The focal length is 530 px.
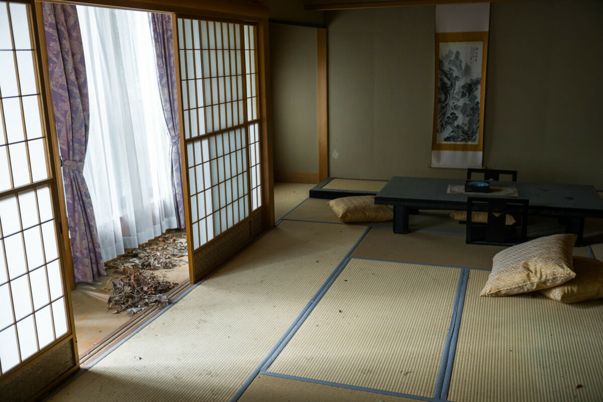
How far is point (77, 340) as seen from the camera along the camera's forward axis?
3.57 metres

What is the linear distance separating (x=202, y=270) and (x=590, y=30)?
513 centimetres

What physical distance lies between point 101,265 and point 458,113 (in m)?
4.60

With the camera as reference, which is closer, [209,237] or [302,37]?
[209,237]

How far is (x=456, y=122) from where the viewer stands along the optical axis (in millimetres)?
6762

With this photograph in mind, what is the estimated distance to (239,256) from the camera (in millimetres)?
4926

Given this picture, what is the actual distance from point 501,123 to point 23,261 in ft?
18.6

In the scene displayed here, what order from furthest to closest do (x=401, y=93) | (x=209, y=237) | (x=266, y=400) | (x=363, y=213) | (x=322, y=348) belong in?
1. (x=401, y=93)
2. (x=363, y=213)
3. (x=209, y=237)
4. (x=322, y=348)
5. (x=266, y=400)

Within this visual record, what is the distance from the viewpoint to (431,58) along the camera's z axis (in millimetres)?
6703

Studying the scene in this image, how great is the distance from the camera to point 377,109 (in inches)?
278

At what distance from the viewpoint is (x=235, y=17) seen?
187 inches

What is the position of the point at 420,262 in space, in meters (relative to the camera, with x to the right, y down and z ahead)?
(1.03, 0.53, 4.61)

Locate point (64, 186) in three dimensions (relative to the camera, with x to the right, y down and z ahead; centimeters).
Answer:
(-190, -11, 424)

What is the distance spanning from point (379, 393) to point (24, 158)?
2210mm

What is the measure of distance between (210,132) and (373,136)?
3.15 meters

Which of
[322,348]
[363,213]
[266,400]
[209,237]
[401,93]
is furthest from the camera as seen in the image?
[401,93]

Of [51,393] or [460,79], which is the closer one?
[51,393]

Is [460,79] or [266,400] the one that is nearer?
[266,400]

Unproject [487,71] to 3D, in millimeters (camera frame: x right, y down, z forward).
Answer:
(2289, -1591, 6527)

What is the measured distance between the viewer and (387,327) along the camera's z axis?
352cm

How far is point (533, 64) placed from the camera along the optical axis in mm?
6367

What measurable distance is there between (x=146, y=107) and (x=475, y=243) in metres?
3.46

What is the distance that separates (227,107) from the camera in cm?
484
